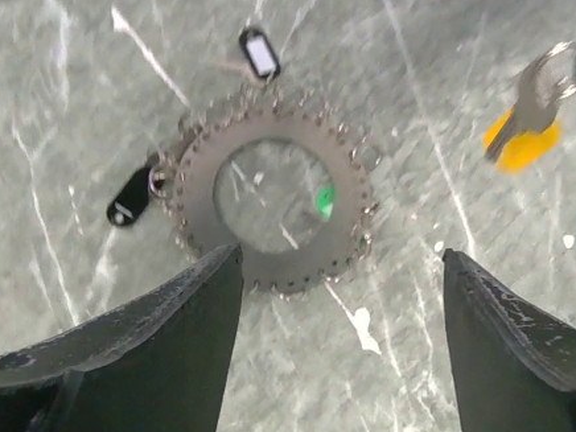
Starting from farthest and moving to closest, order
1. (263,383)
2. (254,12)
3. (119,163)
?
(254,12) → (119,163) → (263,383)

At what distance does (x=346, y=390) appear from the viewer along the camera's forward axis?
0.390 meters

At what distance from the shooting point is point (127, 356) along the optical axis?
0.275 feet

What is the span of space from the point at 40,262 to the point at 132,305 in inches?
12.79

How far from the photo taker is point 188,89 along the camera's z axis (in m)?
0.439

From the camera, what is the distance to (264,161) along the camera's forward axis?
428mm

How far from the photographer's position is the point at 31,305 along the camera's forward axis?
396 millimetres

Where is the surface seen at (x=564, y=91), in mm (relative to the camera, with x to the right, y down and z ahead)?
(95, -43, 183)

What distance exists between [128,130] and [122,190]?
0.048 metres

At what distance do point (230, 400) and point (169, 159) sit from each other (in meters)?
0.171

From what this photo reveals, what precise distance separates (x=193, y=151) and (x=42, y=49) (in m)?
0.137

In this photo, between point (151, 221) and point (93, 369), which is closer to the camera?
point (93, 369)

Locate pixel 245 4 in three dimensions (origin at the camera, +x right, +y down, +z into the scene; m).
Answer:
(-0.033, -0.170, 0.459)

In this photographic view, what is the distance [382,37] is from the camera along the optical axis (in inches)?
18.05

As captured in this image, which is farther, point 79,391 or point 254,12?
point 254,12

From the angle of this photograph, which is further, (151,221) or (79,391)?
(151,221)

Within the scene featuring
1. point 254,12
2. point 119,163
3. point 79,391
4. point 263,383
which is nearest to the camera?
point 79,391

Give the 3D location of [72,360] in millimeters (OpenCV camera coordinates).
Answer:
(-29, 19, 83)

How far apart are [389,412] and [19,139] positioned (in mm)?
319

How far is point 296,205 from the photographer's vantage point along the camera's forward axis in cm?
42.0

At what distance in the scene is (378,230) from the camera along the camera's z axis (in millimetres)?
418

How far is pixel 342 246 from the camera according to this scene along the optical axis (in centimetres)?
40.9

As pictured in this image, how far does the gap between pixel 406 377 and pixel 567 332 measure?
0.324 metres
